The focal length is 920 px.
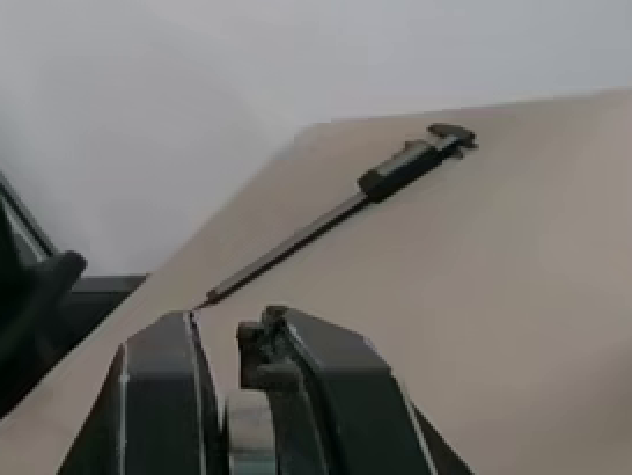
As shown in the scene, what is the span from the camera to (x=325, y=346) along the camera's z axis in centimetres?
8.4

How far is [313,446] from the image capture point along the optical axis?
7.2cm

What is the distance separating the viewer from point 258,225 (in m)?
0.743

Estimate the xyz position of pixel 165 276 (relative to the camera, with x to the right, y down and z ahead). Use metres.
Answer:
(-0.124, 0.032, 0.743)

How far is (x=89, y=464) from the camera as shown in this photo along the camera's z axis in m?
0.069

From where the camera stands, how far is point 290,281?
64.8 centimetres

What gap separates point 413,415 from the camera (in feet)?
0.247

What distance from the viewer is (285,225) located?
28.36 inches

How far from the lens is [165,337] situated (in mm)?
84

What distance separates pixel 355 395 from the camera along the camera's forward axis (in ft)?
0.250

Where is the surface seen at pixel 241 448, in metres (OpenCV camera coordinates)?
(-0.006, 0.016, 0.071)
